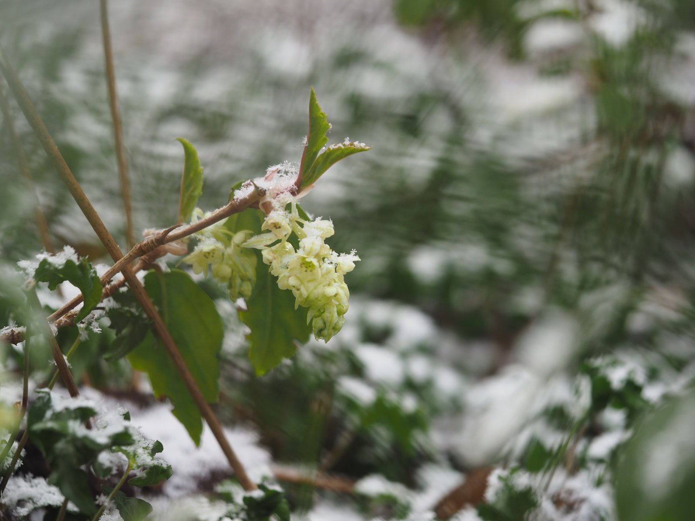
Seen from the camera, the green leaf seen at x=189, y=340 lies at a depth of 275 mm.
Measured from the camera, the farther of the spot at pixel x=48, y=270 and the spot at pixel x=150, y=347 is the spot at pixel x=150, y=347.
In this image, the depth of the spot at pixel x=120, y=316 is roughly 259 mm.
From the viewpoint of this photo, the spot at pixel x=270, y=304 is 268 mm away.
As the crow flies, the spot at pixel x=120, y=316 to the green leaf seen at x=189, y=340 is 27 mm.
